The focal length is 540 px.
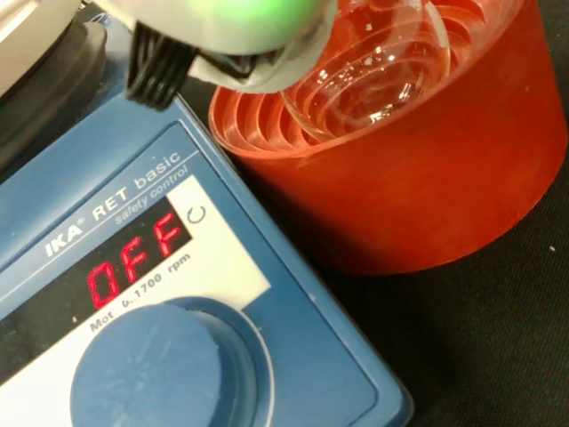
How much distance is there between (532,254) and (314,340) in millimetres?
64

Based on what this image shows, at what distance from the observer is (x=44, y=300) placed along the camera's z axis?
0.436 ft

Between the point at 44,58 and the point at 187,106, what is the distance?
61 millimetres

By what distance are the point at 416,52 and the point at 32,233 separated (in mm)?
116

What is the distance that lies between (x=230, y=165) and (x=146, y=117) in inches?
1.35

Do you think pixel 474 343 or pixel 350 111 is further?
pixel 350 111

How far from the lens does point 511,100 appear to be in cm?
12.6

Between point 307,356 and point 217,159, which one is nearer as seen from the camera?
point 307,356

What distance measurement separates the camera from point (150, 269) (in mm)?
127

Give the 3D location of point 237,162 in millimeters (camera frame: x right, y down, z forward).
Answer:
(-13, -14, 143)

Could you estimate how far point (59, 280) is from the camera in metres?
0.135

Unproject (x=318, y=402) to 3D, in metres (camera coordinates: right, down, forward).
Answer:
(0.006, 0.035, 0.101)

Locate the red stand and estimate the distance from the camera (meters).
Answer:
(427,178), 0.127 meters

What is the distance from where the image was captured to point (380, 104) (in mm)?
165

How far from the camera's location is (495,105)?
12.4 cm

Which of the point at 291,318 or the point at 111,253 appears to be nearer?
the point at 291,318

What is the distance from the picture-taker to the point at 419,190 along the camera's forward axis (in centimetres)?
12.9

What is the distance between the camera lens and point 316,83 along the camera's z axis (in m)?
0.164
